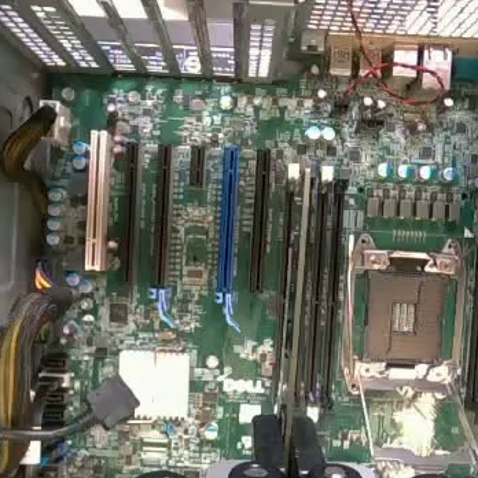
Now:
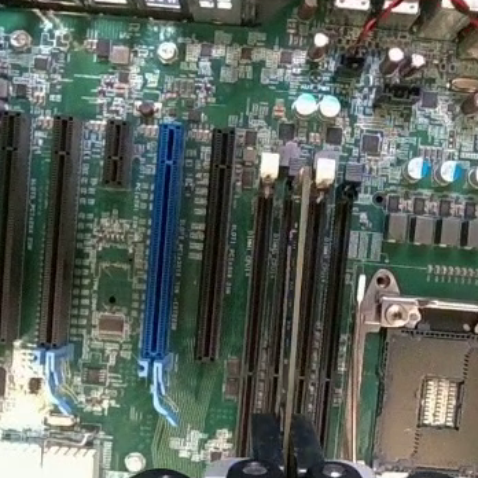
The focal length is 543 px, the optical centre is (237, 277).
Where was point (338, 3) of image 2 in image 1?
[331, 71]
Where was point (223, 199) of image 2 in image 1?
[264, 193]
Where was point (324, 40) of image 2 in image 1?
[324, 93]
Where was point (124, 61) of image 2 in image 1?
[199, 108]
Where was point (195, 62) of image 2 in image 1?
[243, 108]
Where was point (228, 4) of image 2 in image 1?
[266, 72]
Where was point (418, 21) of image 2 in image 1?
[381, 80]
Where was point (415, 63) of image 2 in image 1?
[380, 106]
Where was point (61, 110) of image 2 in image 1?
[160, 140]
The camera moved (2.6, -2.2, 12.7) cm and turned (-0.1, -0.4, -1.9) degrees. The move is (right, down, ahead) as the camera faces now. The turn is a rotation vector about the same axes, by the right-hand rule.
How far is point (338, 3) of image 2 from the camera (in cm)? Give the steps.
In image 1: (331, 71)
Lens distortion: small
Corrected for the turn = (331, 71) rotated by (0.1, 0.4, 1.9) degrees = (342, 73)
Parallax in y = 73 - 3 = 70 px
Pixels from centre = 73 - 277 = -204 px
Depth = (focal length * move down - pixels from centre * move ahead) / parallax = (543 * (-2.2) - (-204) * 12.7) / 70 = (-1194.6 - (-2590.8)) / 70 = 1396.2 / 70 = 19.9 cm
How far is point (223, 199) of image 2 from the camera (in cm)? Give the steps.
In image 1: (264, 193)
Lens distortion: small
Corrected for the turn = (264, 193) rotated by (0.1, 0.4, 1.9) degrees = (271, 193)
Parallax in x = 271 - 223 = 48 px
Pixels from centre = 271 - 237 = 34 px
Depth = (focal length * move right - pixels from centre * move ahead) / parallax = (543 * 2.6 - 34 * 12.7) / 48 = (1411.8 - 431.8) / 48 = 980 / 48 = 20.4 cm
